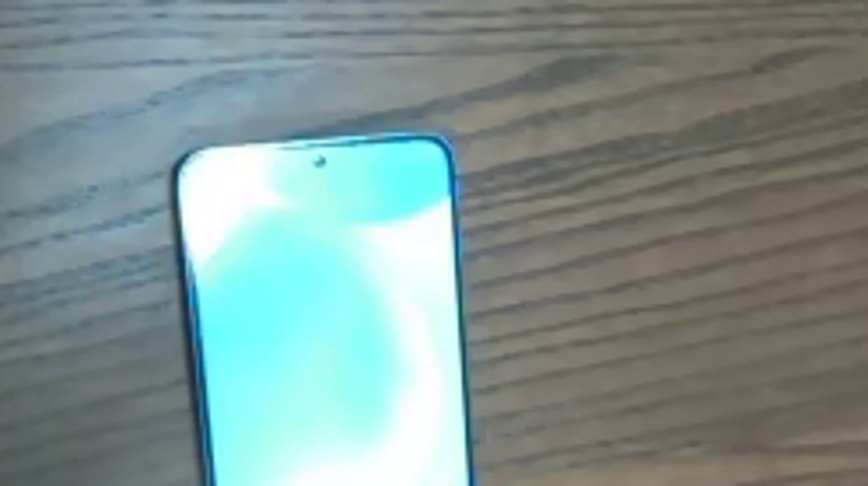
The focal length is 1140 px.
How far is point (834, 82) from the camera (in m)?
0.344
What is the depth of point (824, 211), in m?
0.350
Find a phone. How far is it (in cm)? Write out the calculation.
Position in the image: (313, 218)
Edge pixels: (200, 437), (465, 416)
Size in the image = √((465 - 200)² + (437 - 416)²) = 266 px
Physical size ≈ 7.4 cm
Distance from the camera = focal length · physical size / size in the image = 1140 · 7.4 / 266 = 31.7 cm
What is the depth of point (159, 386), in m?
0.305
